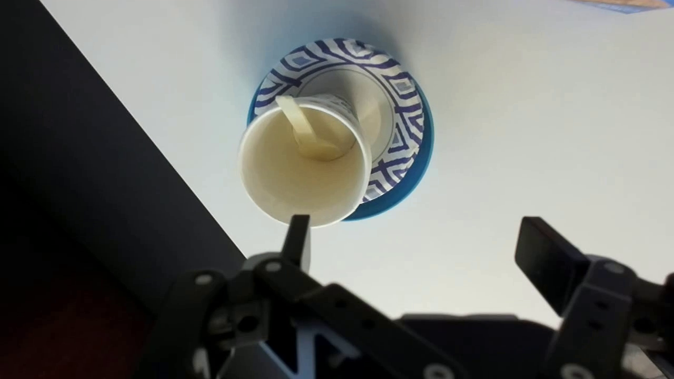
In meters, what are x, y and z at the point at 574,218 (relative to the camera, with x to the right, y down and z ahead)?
(0.274, 0.032, 0.449)

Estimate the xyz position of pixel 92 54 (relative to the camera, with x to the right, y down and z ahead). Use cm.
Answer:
(-25.6, -14.3, 40.3)

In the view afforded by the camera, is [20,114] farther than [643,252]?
Yes

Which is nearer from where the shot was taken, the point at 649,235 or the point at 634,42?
the point at 634,42

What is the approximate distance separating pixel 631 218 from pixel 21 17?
2.959ft

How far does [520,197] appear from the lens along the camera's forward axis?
1.447ft

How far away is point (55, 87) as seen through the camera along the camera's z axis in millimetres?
659

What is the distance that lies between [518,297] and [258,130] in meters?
0.427

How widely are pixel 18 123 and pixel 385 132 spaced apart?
2.342 ft

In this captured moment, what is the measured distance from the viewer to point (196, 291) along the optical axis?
10.2 cm

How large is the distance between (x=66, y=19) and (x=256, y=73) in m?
0.195

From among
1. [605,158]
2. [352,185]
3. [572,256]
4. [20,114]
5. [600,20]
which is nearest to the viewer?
[572,256]

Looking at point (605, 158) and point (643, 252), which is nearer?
point (605, 158)

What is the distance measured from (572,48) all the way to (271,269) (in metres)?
0.380

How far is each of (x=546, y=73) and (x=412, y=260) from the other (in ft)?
0.851

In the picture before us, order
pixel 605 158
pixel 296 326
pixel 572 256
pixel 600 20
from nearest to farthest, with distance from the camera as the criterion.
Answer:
pixel 296 326
pixel 572 256
pixel 600 20
pixel 605 158

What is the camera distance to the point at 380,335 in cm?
8.0

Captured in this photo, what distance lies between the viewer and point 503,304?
52.0 centimetres

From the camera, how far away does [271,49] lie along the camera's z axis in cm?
38.4

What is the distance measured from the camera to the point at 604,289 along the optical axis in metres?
0.099

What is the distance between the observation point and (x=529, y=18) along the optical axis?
1.159ft

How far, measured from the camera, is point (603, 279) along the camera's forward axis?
0.108 meters

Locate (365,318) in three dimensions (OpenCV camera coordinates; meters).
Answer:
(0.006, 0.029, 0.086)
